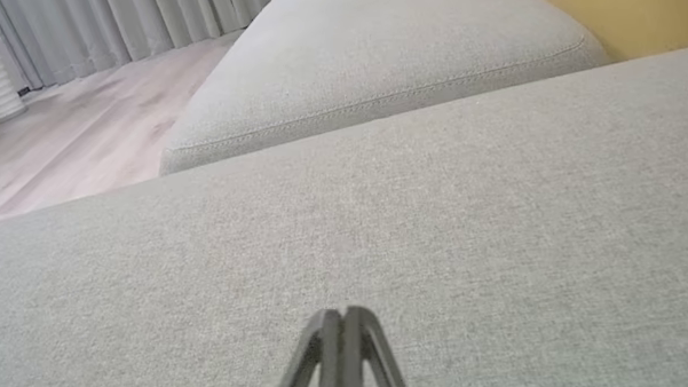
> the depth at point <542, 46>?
Roughly 64.3 cm
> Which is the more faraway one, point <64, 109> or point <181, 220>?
Point <64, 109>
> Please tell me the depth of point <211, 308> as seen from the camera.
Roughly 25.8 cm
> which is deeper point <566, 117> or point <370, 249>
Point <566, 117>
